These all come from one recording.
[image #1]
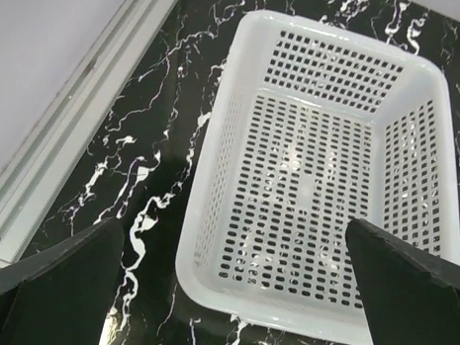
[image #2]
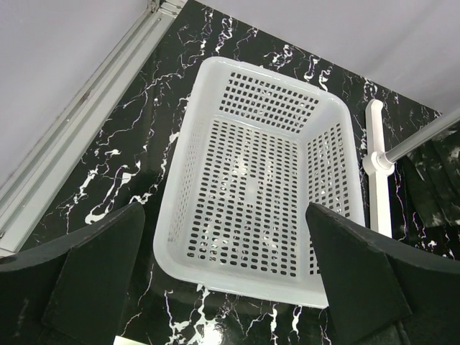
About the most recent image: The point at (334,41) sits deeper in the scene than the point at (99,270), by 0.582 metres.
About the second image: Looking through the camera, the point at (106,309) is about 0.103 metres away.
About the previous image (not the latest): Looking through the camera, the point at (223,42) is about 0.568 metres away.
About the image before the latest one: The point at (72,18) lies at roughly 0.498 metres from the camera.
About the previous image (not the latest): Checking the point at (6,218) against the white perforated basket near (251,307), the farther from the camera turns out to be the point at (6,218).
